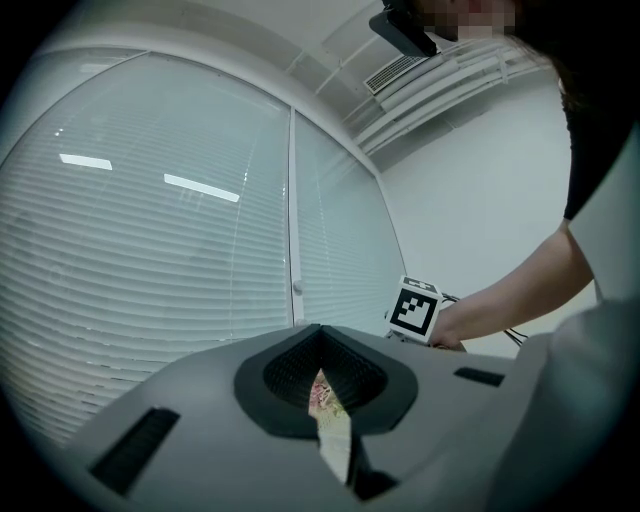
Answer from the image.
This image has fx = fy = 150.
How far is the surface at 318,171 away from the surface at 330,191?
128 mm.
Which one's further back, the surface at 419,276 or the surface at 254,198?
The surface at 419,276.
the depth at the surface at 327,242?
606 mm.
